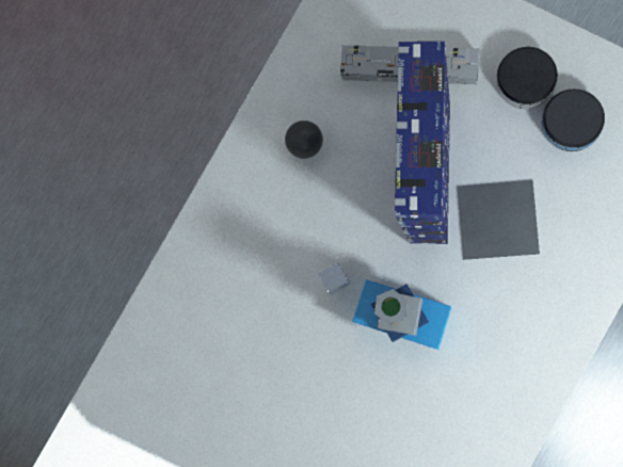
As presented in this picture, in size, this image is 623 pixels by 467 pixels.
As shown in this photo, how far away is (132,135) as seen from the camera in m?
2.368

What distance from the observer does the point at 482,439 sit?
139.3 centimetres

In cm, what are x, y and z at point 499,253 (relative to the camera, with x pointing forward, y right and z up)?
(142.0, 26.9, -2.8)

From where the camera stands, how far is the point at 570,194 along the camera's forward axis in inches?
55.80

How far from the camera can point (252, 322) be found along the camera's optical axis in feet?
4.812

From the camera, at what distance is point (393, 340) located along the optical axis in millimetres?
1349

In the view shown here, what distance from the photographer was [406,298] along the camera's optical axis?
130.5 centimetres

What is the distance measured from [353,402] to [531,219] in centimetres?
36.6

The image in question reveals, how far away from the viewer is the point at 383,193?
1.460 metres

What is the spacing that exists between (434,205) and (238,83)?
1272mm

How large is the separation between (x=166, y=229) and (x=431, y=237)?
3.560 ft

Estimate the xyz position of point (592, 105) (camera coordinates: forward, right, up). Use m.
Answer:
(1.394, 0.394, 0.180)

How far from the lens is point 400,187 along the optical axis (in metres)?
1.162

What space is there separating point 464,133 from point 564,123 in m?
0.144

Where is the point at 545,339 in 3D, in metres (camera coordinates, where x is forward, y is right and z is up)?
(1.397, 0.329, -0.149)

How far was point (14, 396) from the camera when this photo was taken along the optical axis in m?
2.331
